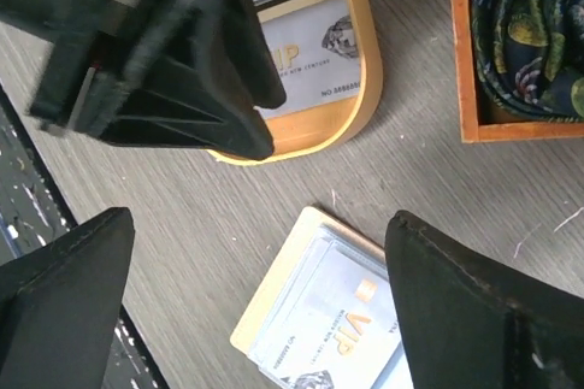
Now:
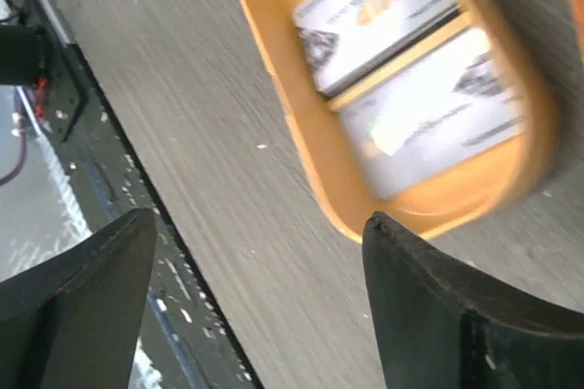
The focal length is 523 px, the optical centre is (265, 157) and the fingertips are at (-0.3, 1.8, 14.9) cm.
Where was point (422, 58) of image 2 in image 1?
[302, 10]
